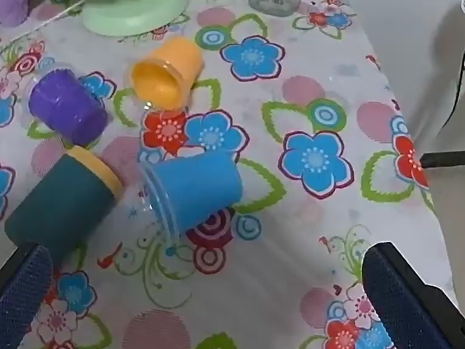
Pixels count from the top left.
<question>check: width of the orange cup near x=177, y=70 < 0.07 meters?
(1) Yes
(2) No</question>
<answer>2</answer>
<question>please estimate depth for the purple cup near x=59, y=100
(1) 0.926 meters
(2) 0.372 meters
(3) 0.587 meters</question>
<answer>2</answer>
